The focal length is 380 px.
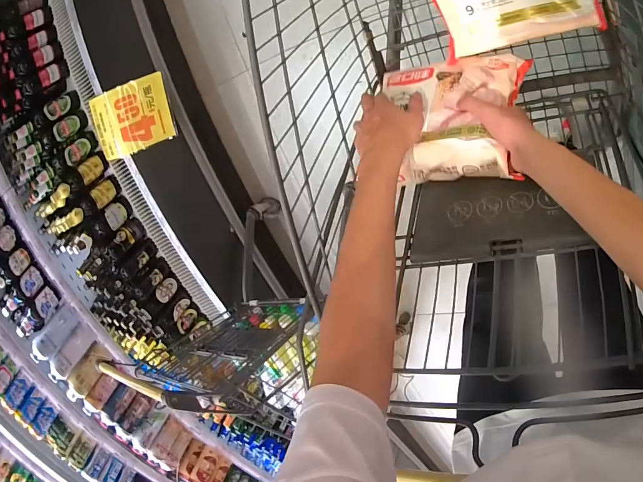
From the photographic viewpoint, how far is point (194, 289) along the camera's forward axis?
55.66 inches

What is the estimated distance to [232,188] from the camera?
145.2cm

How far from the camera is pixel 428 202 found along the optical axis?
0.527 meters

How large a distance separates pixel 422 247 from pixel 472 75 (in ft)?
0.818

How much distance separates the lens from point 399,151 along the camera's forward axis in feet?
1.354

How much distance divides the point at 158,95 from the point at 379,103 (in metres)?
0.867

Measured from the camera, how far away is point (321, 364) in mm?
341

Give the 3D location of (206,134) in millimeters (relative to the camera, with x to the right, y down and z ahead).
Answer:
(-467, -395, 1414)

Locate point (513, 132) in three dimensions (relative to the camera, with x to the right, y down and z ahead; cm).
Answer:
(20.9, -12.1, 37.1)

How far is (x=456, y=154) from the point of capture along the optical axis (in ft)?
1.449

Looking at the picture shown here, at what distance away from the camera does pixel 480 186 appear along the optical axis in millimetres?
484

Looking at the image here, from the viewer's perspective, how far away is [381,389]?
341 millimetres

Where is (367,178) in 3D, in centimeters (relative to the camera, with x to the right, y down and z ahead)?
(5.0, -6.9, 41.8)

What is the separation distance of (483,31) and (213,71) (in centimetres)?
109.2

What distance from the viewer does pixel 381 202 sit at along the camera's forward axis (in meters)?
0.389

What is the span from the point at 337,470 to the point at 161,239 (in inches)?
48.57

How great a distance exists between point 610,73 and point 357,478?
671 mm
